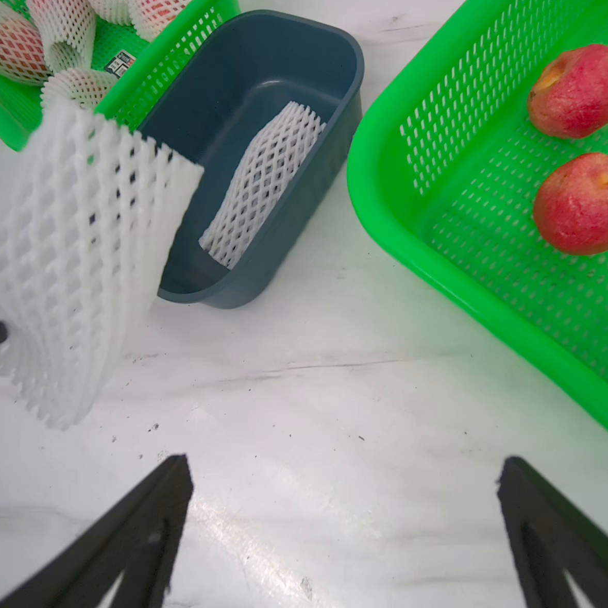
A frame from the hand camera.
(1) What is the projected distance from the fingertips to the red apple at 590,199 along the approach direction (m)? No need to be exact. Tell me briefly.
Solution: Looks like 0.15 metres.
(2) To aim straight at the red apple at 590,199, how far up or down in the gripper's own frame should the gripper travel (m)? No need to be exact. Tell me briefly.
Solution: Target offset 0.04 metres up.
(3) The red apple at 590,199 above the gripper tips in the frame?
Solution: Yes.
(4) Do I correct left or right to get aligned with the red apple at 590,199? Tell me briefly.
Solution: Looks like right.
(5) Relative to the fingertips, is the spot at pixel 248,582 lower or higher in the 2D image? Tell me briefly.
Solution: In the 2D image, the spot at pixel 248,582 appears lower than the fingertips.
